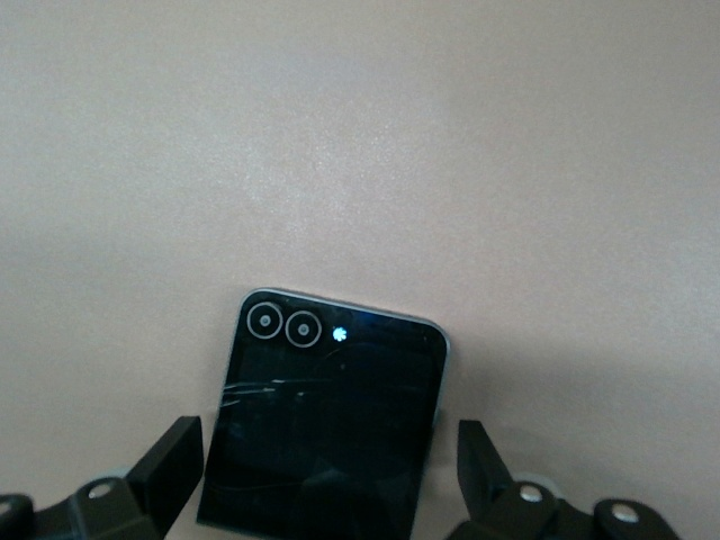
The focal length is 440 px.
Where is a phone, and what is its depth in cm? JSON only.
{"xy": [329, 411], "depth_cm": 15.2}
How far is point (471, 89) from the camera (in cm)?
15.7
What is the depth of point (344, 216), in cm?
15.9
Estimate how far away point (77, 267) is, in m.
0.165
